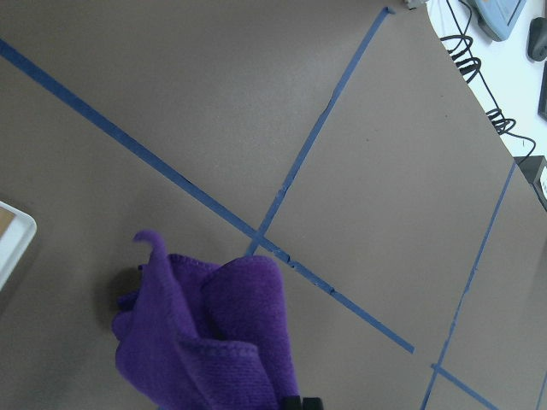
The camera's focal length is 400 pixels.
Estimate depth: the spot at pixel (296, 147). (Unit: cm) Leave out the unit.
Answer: 43.8
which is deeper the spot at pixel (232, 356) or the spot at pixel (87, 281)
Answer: spot at pixel (87, 281)
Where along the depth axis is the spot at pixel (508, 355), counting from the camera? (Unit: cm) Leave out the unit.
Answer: 74.2
